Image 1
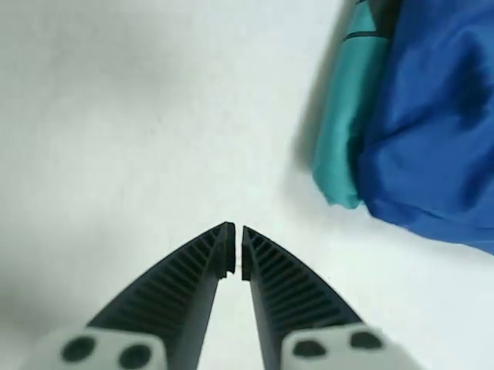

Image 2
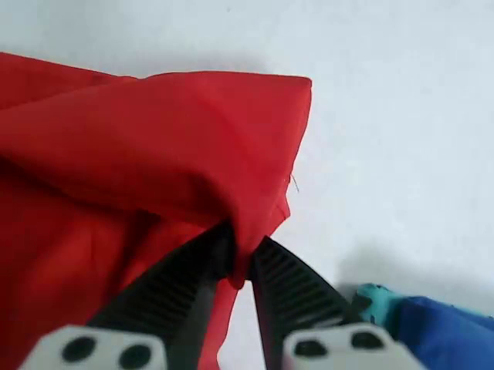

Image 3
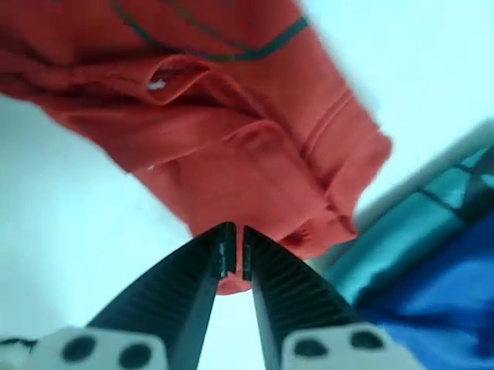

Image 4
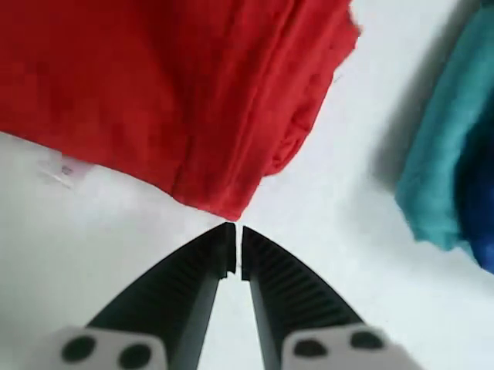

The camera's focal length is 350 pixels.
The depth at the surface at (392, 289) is 17.8 centimeters.
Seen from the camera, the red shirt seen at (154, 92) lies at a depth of 13.6 centimeters.
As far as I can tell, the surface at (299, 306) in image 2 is 9.1 centimeters from the camera.
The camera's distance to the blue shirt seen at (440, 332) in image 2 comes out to 14.4 centimeters.
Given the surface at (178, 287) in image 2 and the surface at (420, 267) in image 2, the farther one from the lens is the surface at (420, 267) in image 2.
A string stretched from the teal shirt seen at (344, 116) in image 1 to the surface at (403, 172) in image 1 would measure 4.2 centimeters.
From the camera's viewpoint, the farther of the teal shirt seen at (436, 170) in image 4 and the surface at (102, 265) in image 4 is the surface at (102, 265) in image 4.
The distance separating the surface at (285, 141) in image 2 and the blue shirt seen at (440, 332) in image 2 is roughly 10.3 centimeters.
